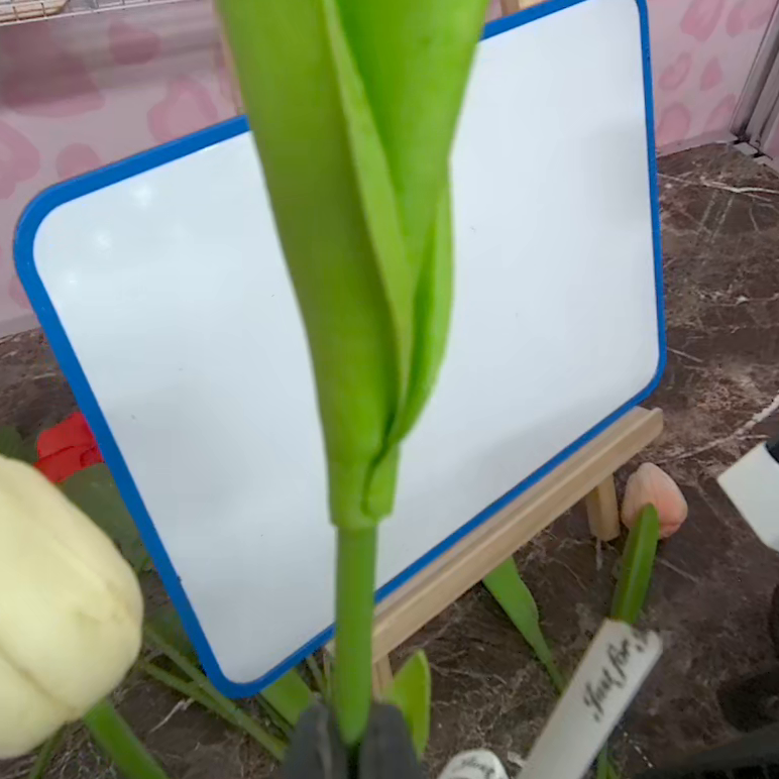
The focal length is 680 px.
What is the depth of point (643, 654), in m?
0.118
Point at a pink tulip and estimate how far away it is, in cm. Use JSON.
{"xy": [651, 489], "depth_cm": 42.2}
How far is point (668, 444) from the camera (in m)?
0.483
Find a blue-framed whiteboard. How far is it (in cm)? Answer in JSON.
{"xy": [146, 245], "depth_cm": 22.5}
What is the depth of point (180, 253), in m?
0.231
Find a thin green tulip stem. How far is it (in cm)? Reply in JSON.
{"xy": [355, 540], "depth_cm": 7.9}
